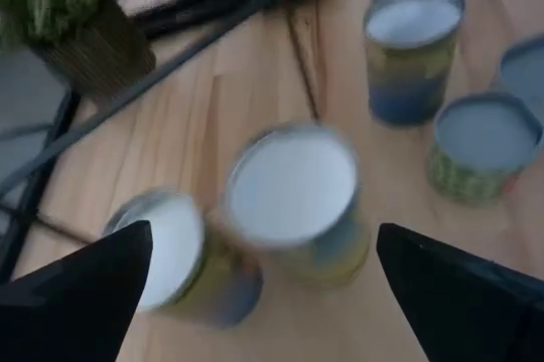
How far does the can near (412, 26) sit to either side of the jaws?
right: 11.0 cm

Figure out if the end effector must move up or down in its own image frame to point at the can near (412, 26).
up

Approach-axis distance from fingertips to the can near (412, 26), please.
approximately 15.9 cm

